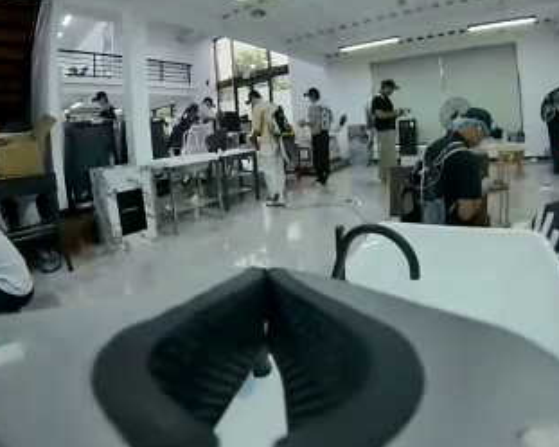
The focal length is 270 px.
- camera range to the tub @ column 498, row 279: 41.0 in.
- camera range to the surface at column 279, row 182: 151.4 in.
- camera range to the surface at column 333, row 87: 203.2 in.
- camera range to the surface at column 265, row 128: 138.7 in.
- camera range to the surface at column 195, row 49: 190.1 in.
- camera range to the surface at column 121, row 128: 120.9 in.
